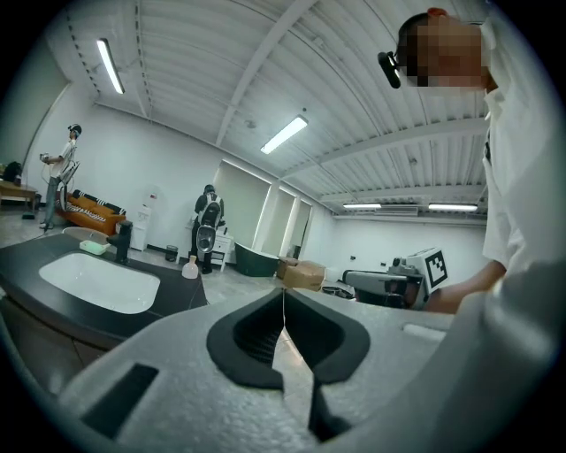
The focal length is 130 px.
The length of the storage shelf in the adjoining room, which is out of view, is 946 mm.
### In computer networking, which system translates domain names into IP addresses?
The Domain Name System (DNS)

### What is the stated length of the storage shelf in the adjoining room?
946 mm

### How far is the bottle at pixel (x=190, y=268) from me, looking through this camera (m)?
Approximately 0.58 meters

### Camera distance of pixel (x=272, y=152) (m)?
Approximately 3.00 meters

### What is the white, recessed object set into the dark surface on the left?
A sink basin

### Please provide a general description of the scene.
The photograph shows a large, bright room with white walls and a ribbed white ceiling, seen through a wide-angle lens. A white sink in a dark countertop is on the left, and a person in a white top stands close by on the right. Other people, cardboard boxes and an orange object are visible farther back.

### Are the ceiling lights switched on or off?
Switched on

